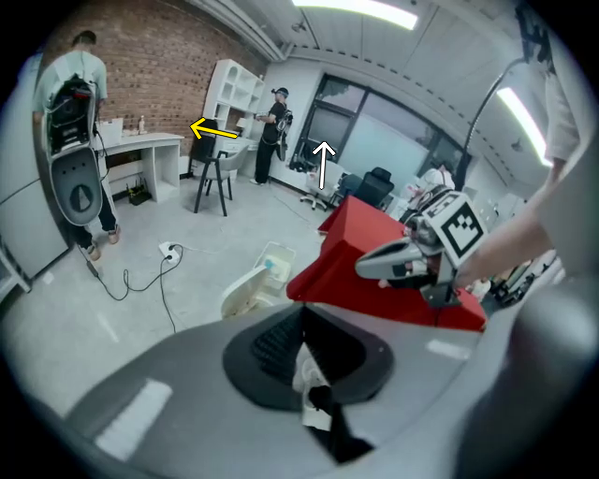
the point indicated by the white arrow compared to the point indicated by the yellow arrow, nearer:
The point indicated by the yellow arrow
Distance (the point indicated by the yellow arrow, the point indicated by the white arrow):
2.49 m
